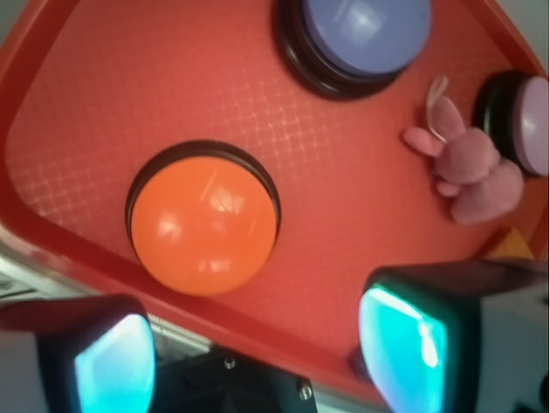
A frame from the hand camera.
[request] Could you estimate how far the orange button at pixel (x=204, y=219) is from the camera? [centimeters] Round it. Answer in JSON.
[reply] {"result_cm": 13}
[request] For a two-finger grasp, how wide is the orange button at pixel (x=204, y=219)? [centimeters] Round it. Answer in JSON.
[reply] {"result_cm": 7}
